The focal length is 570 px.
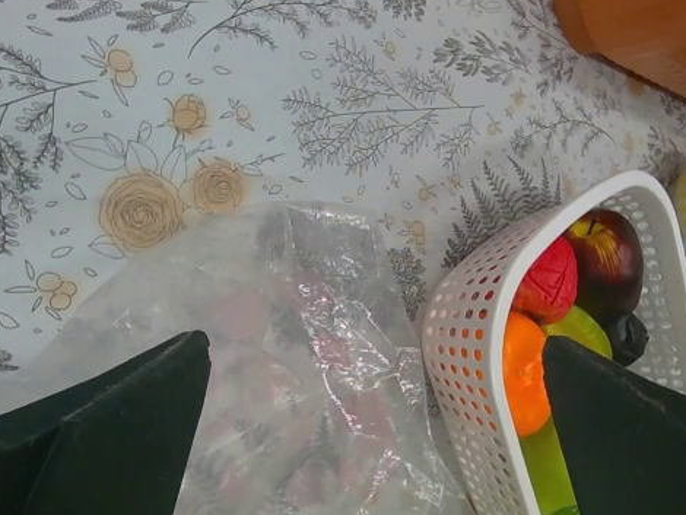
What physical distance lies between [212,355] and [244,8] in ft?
0.61

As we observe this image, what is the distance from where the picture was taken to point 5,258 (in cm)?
25.0

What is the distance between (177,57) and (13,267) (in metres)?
0.13

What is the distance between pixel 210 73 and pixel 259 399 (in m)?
0.17

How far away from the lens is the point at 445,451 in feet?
1.32

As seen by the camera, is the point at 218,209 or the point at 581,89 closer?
the point at 218,209

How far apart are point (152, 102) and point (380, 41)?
0.15 m

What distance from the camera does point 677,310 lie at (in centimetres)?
46.2

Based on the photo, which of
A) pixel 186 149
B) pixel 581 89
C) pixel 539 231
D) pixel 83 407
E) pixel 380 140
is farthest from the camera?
pixel 581 89

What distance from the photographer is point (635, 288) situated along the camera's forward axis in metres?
0.42

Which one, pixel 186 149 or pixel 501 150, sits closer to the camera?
pixel 186 149

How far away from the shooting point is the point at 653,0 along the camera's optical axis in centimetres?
40.9

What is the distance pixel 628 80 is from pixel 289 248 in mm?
412

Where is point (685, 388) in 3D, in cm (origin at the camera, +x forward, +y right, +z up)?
(49.2, 31.0, -11.9)

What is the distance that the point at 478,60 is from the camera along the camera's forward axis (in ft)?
1.38

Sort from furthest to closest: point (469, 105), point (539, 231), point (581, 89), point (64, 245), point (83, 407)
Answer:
point (581, 89) → point (469, 105) → point (539, 231) → point (64, 245) → point (83, 407)

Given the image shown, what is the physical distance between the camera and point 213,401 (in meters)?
0.30

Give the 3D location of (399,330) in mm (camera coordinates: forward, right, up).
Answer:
(377, 38, -48)

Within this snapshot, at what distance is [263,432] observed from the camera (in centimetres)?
32.0

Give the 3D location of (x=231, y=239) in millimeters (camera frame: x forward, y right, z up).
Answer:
(309, -59, 9)

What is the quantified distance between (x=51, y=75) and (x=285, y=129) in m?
0.12

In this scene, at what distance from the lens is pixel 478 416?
1.102 feet

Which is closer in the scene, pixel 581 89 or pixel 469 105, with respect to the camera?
pixel 469 105
